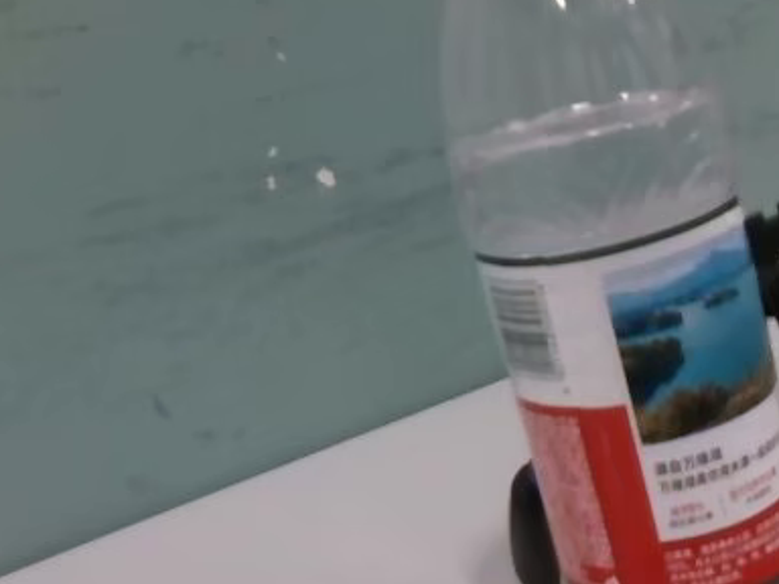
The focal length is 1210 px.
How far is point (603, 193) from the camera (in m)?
0.27
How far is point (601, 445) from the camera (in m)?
0.28
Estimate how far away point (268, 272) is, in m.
0.56
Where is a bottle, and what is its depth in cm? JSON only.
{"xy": [593, 181], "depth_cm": 26.5}
